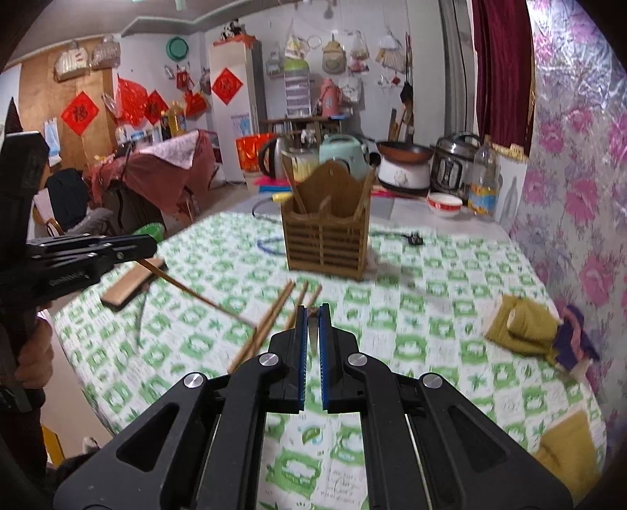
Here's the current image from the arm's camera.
> will need to grip the wooden slatted utensil holder, how wide is it
about 5.9 in
> Which is farther out, the wooden slatted utensil holder or the chopstick at (249, 349)?
the wooden slatted utensil holder
> What is the true 3D distance from the wooden slatted utensil holder at (325, 236) to the chopstick at (249, 349)?
about 8.7 in
